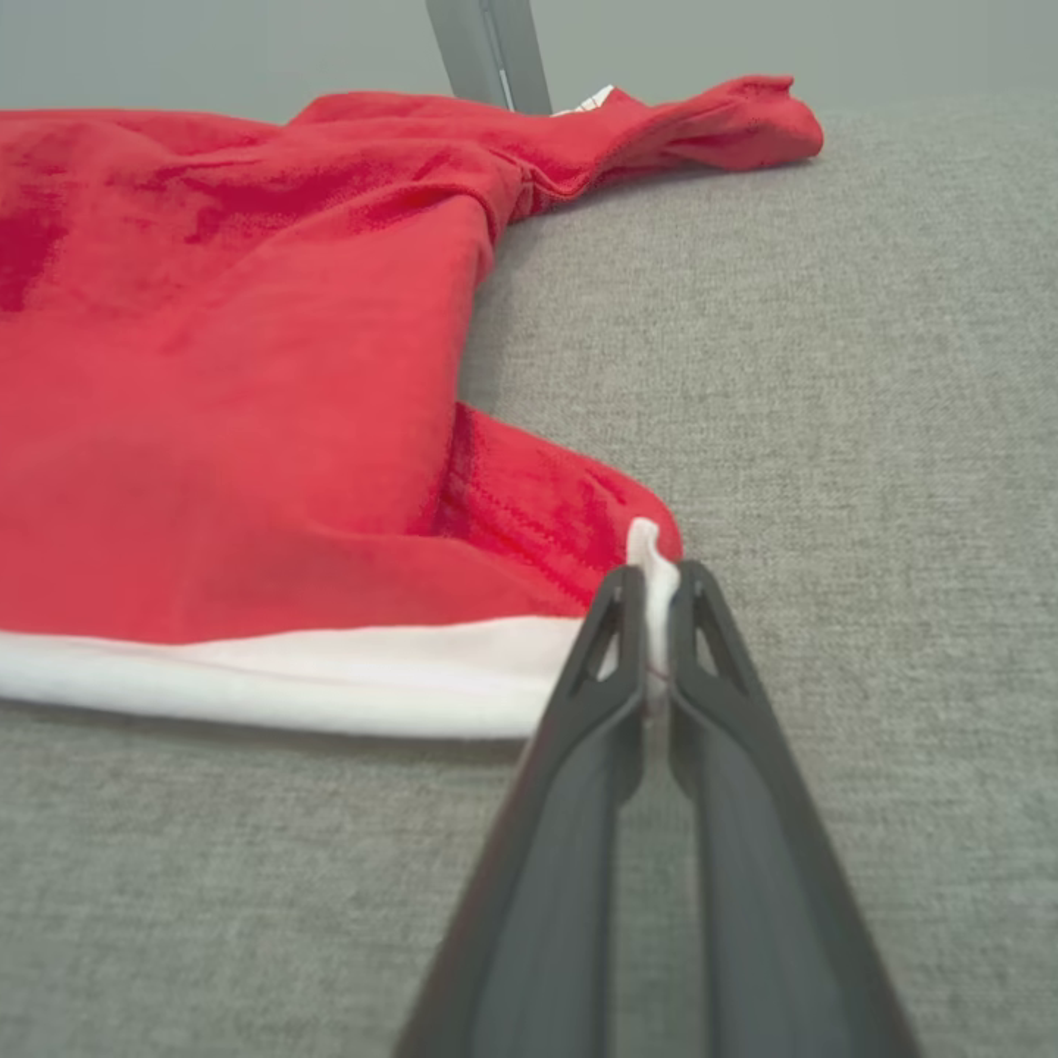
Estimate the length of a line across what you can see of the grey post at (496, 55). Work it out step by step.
Real size ≈ 7.2 cm
Endpoints: (445, 67), (538, 46)
Size in the image = √((538 − 445)² + (67 − 46)²) = 95 px
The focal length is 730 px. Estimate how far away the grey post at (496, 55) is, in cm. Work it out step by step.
Distance = focal length × real size / size in the image = 730 × 7.2 / 95 = 55.3 cm
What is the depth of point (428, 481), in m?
0.133
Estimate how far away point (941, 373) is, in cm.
15.1
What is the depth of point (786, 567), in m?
0.124
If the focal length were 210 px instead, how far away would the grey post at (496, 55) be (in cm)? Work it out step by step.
Distance = focal length × real size / size in the image = 210 × 7.2 / 95 = 15.9 cm
